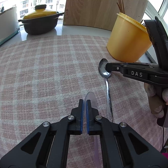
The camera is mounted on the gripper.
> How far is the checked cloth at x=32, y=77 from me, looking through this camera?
5.6 inches.
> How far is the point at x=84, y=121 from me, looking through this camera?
5.0 inches.
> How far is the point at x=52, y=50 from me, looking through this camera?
7.6 inches.
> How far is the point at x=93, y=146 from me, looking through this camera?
4.2 inches.
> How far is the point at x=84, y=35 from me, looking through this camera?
10.7 inches.
